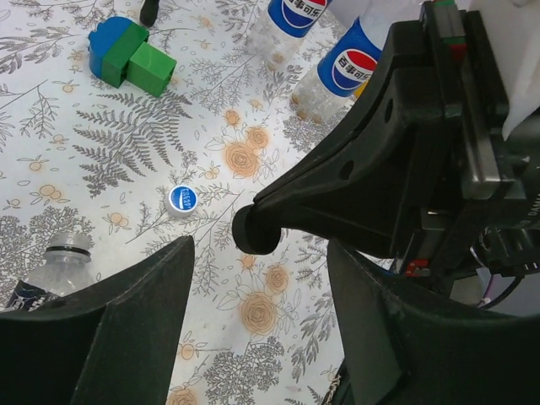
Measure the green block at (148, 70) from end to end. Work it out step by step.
Real span: about 4.3 cm
Opposite edges: (139, 87), (160, 52)
Apparent span = sqrt((160 - 139)^2 + (87 - 52)^2) = 41 px
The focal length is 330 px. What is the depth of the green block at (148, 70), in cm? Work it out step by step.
Distance = focal length * real span / apparent span = 330 * 4.3 / 41 = 34.6 cm
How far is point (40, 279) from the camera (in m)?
0.22
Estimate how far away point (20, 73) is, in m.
0.30
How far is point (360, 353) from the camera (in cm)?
10.0
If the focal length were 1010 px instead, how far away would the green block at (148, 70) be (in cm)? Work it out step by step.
Distance = focal length * real span / apparent span = 1010 * 4.3 / 41 = 105.9 cm
